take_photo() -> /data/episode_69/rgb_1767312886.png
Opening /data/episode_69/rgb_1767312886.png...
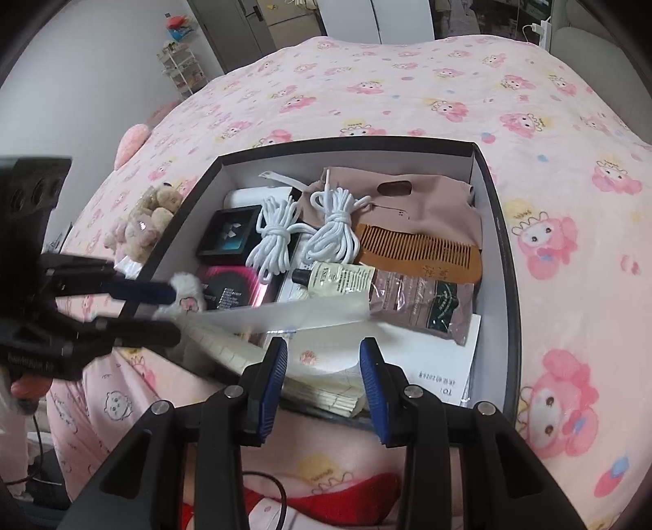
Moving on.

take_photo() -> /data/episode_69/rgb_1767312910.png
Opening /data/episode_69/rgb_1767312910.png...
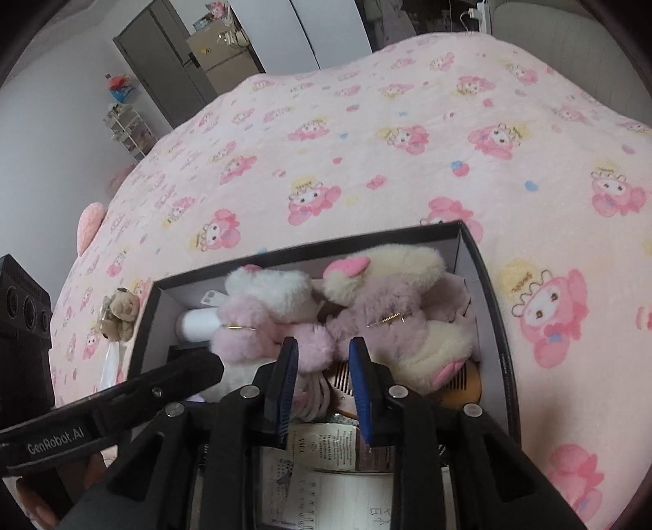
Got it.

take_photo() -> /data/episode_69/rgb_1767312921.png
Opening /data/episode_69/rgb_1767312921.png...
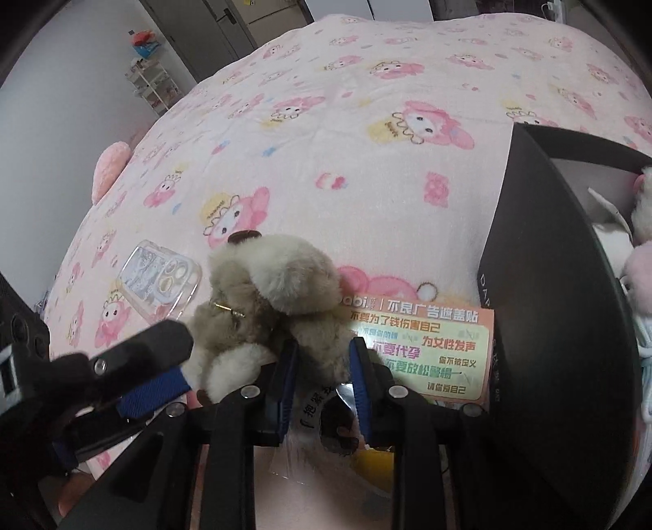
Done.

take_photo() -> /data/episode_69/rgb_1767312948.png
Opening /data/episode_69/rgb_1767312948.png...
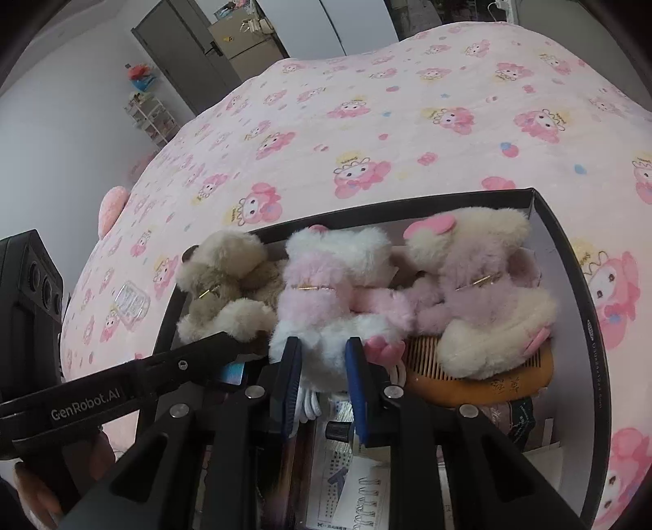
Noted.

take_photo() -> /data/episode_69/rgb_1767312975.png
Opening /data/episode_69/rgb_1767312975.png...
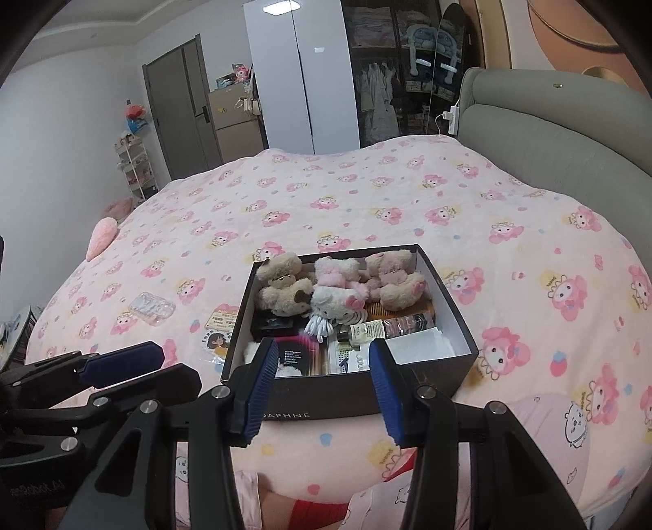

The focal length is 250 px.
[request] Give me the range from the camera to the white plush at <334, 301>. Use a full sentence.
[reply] Along the camera's viewing axis, the white plush at <334, 301> is 13.6 inches out.
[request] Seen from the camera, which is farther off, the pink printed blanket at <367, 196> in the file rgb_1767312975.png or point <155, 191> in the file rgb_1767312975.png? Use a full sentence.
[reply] Of the pink printed blanket at <367, 196> in the file rgb_1767312975.png and point <155, 191> in the file rgb_1767312975.png, the more remote from the camera is point <155, 191> in the file rgb_1767312975.png.
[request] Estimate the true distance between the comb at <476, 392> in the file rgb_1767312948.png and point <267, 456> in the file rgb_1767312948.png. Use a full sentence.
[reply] From the comb at <476, 392> in the file rgb_1767312948.png to point <267, 456> in the file rgb_1767312948.png it is 6.1 inches.
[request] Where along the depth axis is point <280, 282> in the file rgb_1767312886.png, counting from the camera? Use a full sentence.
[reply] Point <280, 282> in the file rgb_1767312886.png is at a depth of 9.1 inches.
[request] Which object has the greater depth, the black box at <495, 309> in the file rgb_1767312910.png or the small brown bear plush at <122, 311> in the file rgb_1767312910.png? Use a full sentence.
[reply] Measured from the camera, the farther of the black box at <495, 309> in the file rgb_1767312910.png and the small brown bear plush at <122, 311> in the file rgb_1767312910.png is the small brown bear plush.
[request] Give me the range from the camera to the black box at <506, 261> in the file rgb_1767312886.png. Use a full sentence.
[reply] The estimated depth of the black box at <506, 261> in the file rgb_1767312886.png from the camera is 5.0 inches.
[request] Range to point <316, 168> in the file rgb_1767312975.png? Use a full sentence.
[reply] The photo places point <316, 168> in the file rgb_1767312975.png at a depth of 39.3 inches.
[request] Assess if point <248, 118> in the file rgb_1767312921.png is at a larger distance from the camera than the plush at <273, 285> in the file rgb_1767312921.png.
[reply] Yes
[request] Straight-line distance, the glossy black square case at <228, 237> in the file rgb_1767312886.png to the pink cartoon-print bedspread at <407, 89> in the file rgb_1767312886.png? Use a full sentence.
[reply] In the real scene, the glossy black square case at <228, 237> in the file rgb_1767312886.png and the pink cartoon-print bedspread at <407, 89> in the file rgb_1767312886.png are separated by 19.3 inches, point to point.
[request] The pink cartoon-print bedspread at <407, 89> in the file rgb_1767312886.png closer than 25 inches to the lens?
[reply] Yes
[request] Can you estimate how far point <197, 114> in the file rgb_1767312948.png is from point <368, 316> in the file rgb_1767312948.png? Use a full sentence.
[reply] In the real scene, point <368, 316> in the file rgb_1767312948.png and point <197, 114> in the file rgb_1767312948.png are separated by 129.8 inches, point to point.
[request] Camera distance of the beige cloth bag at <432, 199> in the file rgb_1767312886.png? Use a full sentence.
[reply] The scene depth at the beige cloth bag at <432, 199> in the file rgb_1767312886.png is 8.4 inches.
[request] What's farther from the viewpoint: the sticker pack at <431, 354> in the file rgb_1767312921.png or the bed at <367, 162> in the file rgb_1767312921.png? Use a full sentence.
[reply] Of the sticker pack at <431, 354> in the file rgb_1767312921.png and the bed at <367, 162> in the file rgb_1767312921.png, the more distant from the viewpoint is the bed.
